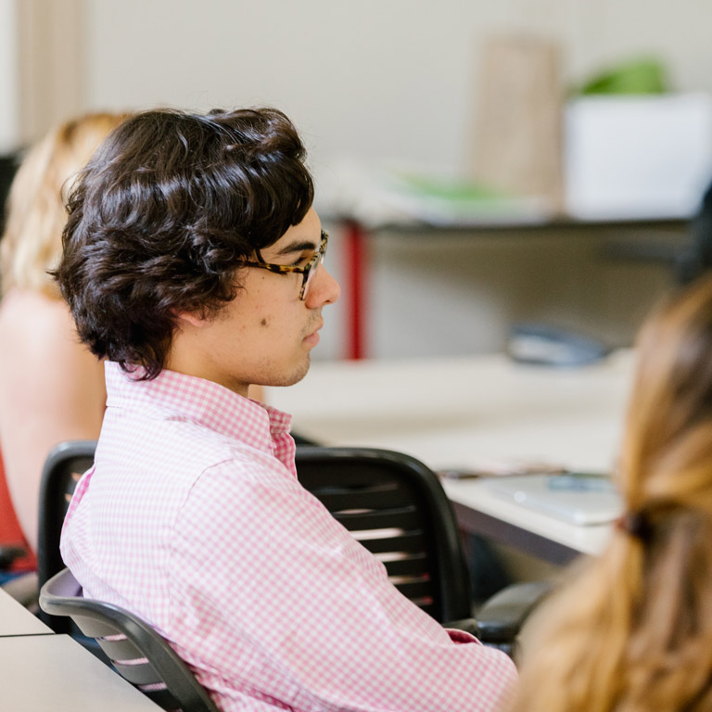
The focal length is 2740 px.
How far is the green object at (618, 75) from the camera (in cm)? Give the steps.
Edge pixels: (577, 90), (668, 89)
Physical size ≈ 22.5 cm
Apparent size = √((668 - 577)² + (90 - 89)²) = 91 px
Depth = focal length · physical size / apparent size = 2740 · 22.5 / 91 = 677.5 cm
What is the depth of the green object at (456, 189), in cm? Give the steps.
Edge pixels: (406, 184), (498, 194)
Physical size ≈ 20.5 cm
Apparent size = √((498 - 406)² + (194 - 184)²) = 93 px
Depth = focal length · physical size / apparent size = 2740 · 20.5 / 93 = 604.0 cm
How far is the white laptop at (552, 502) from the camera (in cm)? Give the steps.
Edge pixels: (488, 489), (616, 489)
Physical size ≈ 14.2 cm
Apparent size = 616 - 488 = 128 px
Depth = focal length · physical size / apparent size = 2740 · 14.2 / 128 = 304.0 cm
